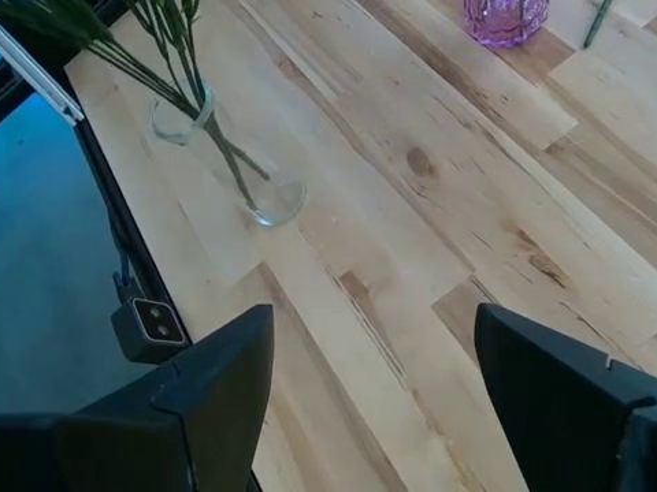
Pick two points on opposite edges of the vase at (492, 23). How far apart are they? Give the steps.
Real size ~ 6.1 cm
Endpoints: (466, 23), (541, 23)
Size in pixels = 541 - 466 = 75 px
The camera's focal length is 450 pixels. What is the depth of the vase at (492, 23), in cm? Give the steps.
Depth = focal length * real size / size in pixels = 450 * 6.1 / 75 = 36.6 cm
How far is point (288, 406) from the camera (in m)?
0.351
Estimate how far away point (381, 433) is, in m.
0.322
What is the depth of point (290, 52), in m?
0.467
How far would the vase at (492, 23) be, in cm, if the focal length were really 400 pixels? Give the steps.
Depth = focal length * real size / size in pixels = 400 * 6.1 / 75 = 32.5 cm
